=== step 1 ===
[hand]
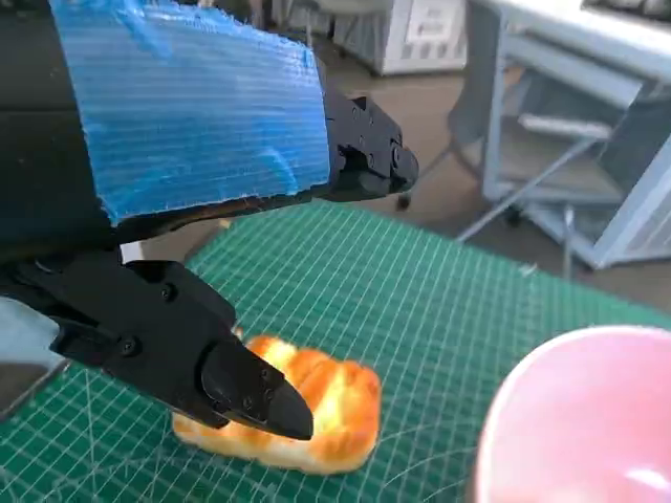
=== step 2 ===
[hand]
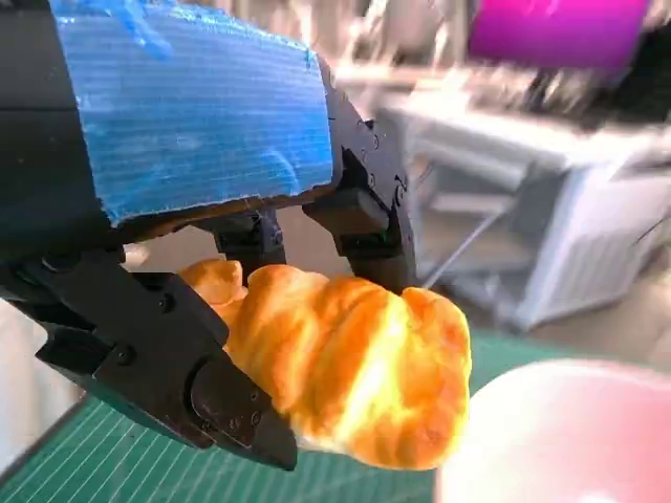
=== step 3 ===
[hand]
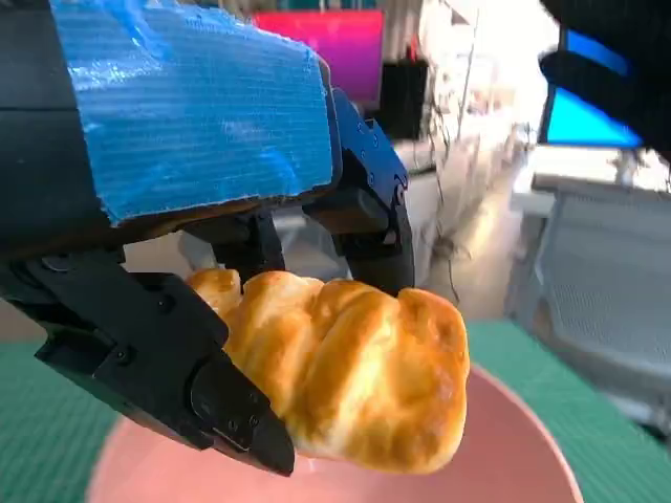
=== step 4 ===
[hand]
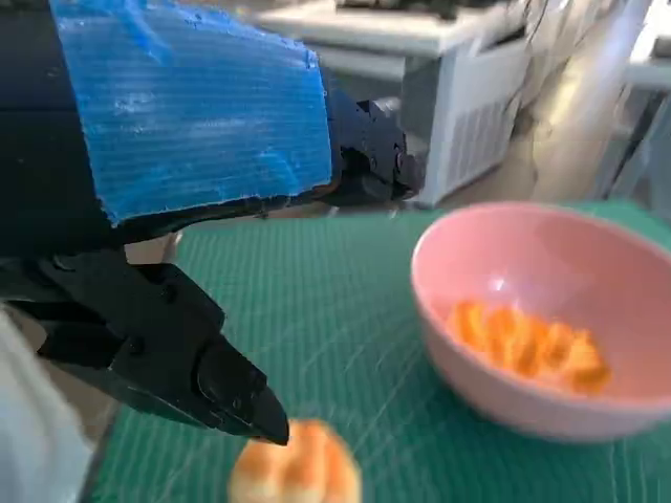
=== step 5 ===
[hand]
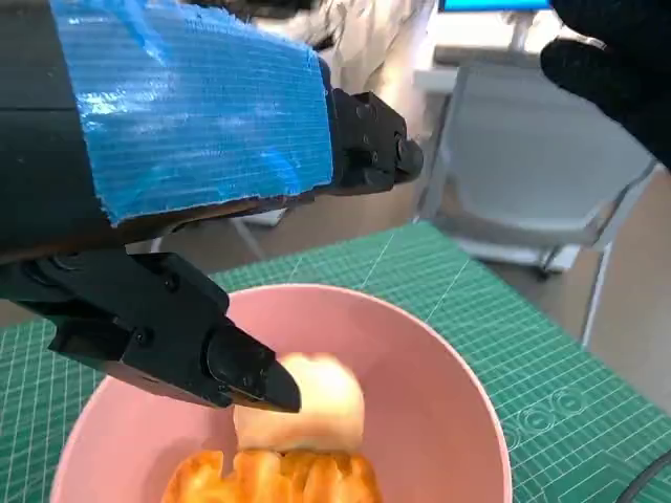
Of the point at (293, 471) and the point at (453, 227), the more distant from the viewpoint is the point at (453, 227).
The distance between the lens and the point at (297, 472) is 202 mm.
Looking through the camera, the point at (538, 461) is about 268 mm away.
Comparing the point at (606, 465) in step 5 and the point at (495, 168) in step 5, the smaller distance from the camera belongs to the point at (606, 465) in step 5.
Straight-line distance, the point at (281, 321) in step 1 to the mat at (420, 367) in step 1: 97 mm.
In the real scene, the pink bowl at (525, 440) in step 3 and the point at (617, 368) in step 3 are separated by 880 mm, point to point.
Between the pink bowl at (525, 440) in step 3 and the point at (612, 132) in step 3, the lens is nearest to the pink bowl at (525, 440) in step 3.
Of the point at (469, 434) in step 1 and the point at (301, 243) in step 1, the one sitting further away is the point at (301, 243) in step 1.
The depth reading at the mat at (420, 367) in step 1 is 268 mm.
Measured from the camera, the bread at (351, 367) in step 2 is 103 mm away.
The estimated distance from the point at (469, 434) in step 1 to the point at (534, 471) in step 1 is 53 mm.
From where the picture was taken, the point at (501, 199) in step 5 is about 991 mm away.
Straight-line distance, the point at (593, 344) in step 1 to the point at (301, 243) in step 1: 226 mm.
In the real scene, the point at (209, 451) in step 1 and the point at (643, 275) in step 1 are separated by 1462 mm, point to point.
